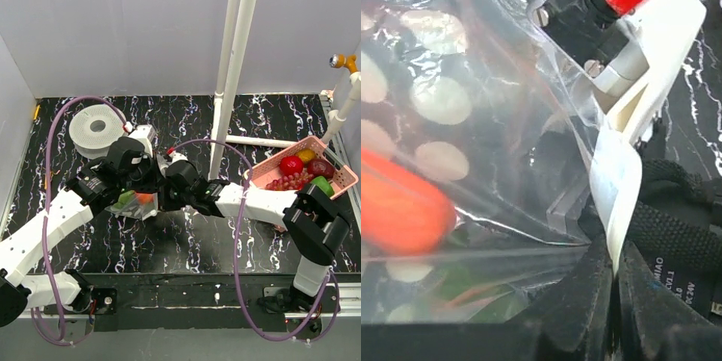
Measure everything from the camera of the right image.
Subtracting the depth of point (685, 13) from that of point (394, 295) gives 7.0 in.
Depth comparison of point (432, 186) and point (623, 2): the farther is point (432, 186).
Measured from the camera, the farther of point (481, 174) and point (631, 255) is point (481, 174).
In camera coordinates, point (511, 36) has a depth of 12.4 in.
